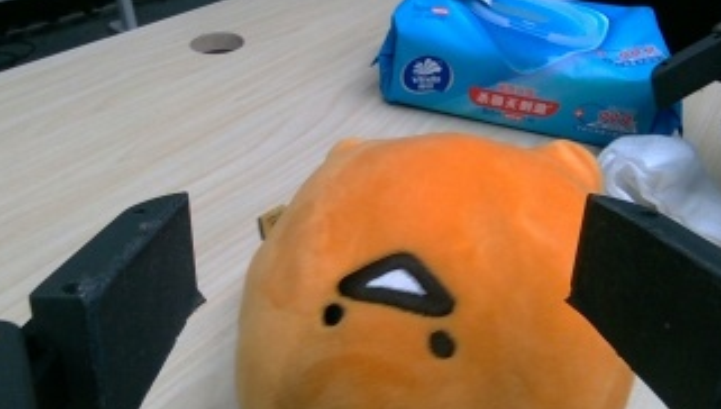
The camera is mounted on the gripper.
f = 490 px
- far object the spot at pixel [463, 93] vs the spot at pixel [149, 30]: The spot at pixel [149, 30].
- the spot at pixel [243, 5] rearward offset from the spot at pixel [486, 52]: 0.192 meters.
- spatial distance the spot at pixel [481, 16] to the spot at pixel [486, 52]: 0.030 meters.
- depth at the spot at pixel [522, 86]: 0.331 meters.
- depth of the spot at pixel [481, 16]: 0.339 meters.
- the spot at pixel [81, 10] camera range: 2.115 meters.
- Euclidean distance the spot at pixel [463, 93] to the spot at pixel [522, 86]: 0.039 meters.
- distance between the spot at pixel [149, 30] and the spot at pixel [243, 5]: 0.110 meters.
